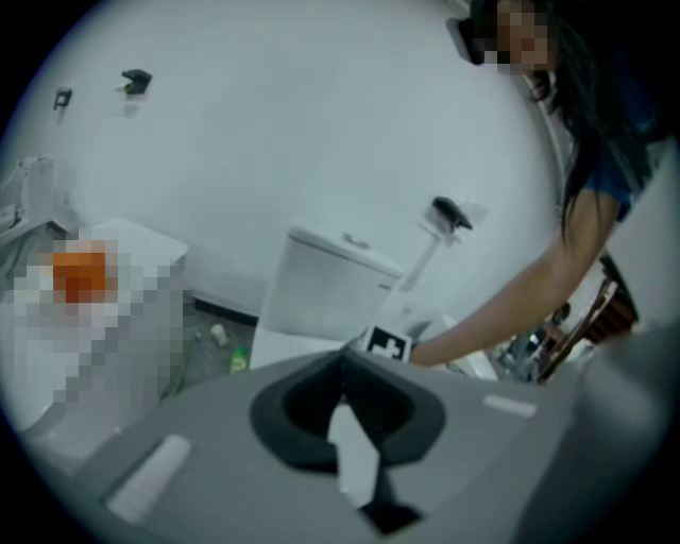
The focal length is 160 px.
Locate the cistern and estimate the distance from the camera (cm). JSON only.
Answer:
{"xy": [329, 282], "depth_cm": 40.8}

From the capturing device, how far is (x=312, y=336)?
0.490 metres

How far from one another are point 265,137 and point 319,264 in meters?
0.552

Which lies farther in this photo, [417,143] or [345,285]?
[417,143]

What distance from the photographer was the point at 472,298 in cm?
126.0

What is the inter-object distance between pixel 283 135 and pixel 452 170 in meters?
0.835

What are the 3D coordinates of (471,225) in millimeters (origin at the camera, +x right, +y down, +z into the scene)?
(724, -258, 740)

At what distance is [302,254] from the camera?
35.4 cm

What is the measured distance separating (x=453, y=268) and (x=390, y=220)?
25.37 inches

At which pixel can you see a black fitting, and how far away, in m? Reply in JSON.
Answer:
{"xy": [449, 211], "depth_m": 0.735}

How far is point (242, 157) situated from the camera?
18.91 inches

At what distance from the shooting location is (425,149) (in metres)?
0.603

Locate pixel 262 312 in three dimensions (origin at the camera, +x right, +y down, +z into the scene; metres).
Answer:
(-0.225, 0.118, 0.419)

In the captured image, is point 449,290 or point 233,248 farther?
point 449,290

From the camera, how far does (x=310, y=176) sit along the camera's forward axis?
57.8 centimetres

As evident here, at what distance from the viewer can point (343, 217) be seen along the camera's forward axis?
68.4 centimetres

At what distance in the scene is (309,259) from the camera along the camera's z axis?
1.195ft

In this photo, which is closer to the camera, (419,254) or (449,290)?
(419,254)

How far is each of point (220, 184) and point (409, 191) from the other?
0.830m
